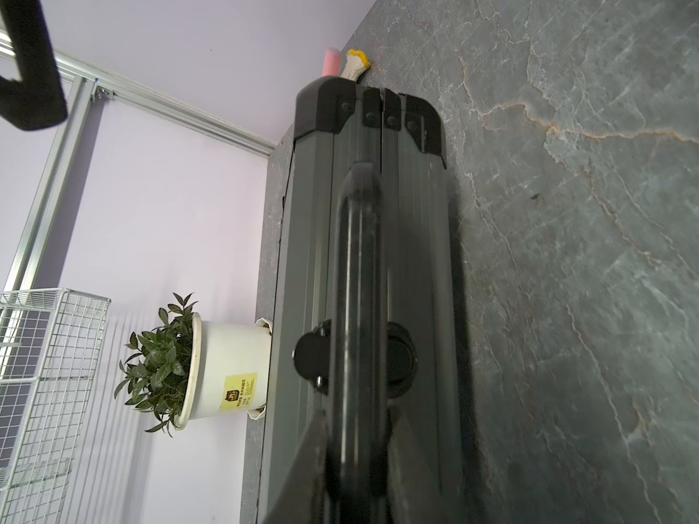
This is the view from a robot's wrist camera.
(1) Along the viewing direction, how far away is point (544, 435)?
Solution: 7.3 in.
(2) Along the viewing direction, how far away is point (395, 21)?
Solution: 15.6 in.
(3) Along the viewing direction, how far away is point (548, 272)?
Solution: 7.8 in.
